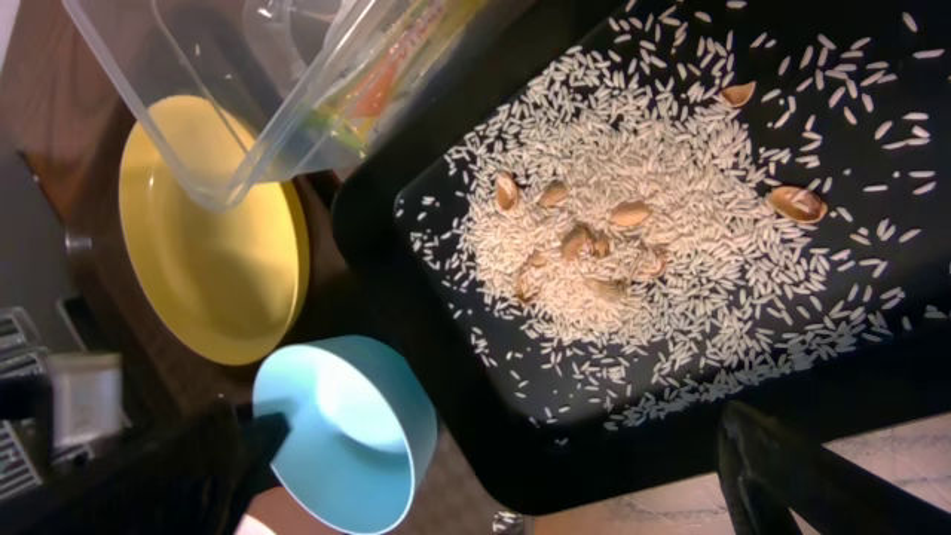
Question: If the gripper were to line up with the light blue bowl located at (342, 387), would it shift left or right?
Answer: Left.

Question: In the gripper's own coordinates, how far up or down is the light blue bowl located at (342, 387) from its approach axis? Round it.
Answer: 5 inches down.

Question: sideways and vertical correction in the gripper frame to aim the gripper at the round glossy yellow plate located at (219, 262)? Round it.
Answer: 7 inches left; 3 inches down.

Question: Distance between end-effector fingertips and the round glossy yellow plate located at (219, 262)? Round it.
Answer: 13 inches.

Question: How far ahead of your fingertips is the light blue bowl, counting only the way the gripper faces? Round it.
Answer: 7 inches.

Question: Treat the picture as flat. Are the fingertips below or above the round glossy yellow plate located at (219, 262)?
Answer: Below.

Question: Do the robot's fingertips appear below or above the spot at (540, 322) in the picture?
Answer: Below.

